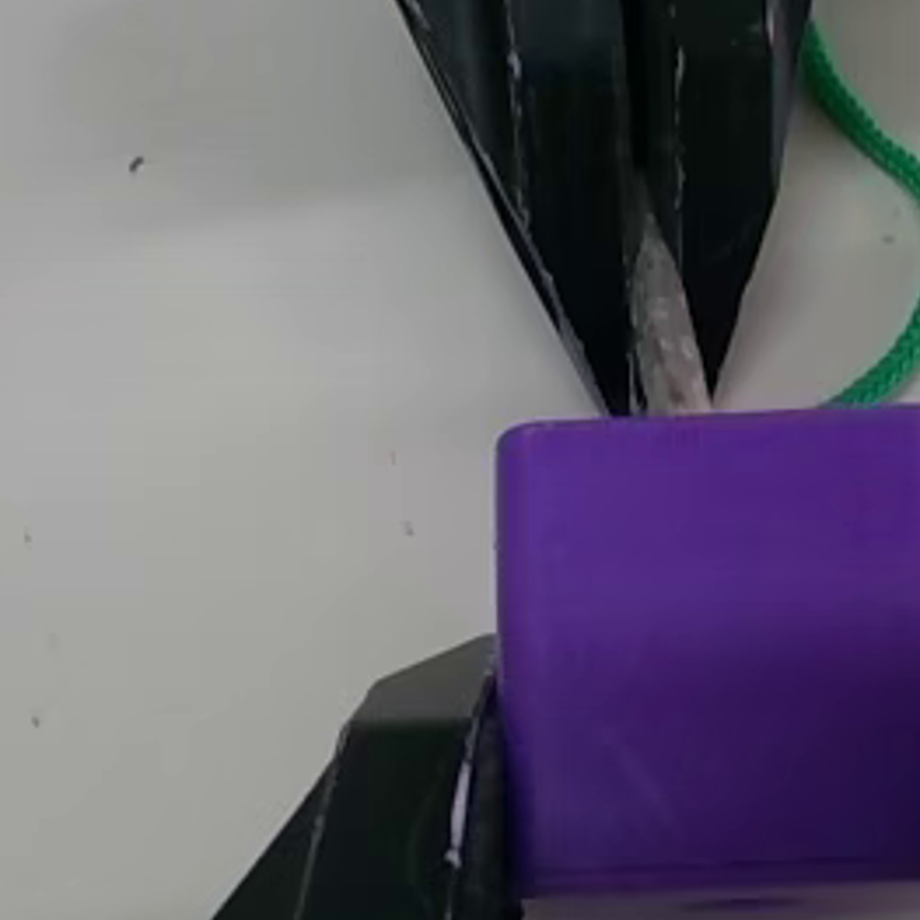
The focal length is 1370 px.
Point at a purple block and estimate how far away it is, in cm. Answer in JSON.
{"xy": [743, 645], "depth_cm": 7.9}
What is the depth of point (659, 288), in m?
0.10
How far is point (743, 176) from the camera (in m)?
0.10
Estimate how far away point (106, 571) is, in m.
0.11
